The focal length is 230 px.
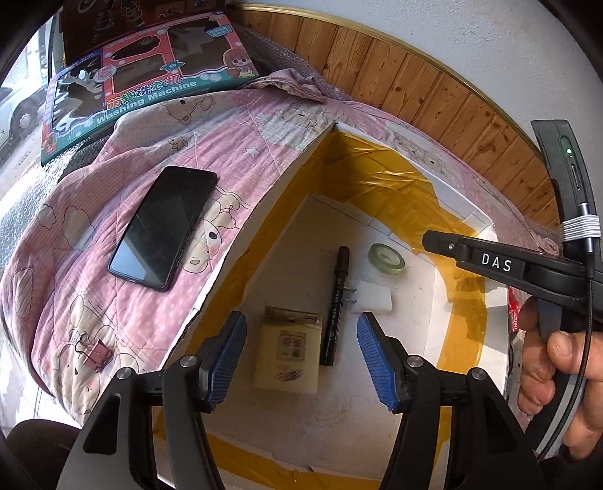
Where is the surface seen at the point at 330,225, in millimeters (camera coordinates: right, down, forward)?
(37, -38, 292)

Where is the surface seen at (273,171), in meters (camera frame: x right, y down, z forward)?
(-0.041, -0.123, 0.322)

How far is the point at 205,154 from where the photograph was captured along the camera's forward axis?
31.2 centimetres

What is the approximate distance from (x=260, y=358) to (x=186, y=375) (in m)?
0.129

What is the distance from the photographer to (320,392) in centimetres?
19.6

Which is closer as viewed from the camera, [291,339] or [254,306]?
[291,339]

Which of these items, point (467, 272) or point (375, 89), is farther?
point (375, 89)

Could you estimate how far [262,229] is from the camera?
0.172m

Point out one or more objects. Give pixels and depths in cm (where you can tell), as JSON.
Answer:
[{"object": "black smartphone", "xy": [164, 226], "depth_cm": 23.6}, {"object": "pink binder clip", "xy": [94, 352]}, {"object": "small white plug block", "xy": [373, 302], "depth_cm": 23.1}, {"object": "pink quilt", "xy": [81, 276]}, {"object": "black marker pen", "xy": [336, 305], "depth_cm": 23.4}, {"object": "flat beige tissue packet", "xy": [288, 351], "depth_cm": 18.7}]

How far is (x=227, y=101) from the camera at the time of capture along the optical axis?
36.4 cm

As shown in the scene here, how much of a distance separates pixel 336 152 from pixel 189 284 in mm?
211

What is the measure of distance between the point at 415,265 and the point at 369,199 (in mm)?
115

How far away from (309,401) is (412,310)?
167 mm

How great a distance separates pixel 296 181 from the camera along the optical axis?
201mm

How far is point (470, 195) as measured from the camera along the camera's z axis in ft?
1.502

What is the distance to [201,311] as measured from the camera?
0.101 meters

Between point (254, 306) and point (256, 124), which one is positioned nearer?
point (254, 306)

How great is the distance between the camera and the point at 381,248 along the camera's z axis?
0.293 m
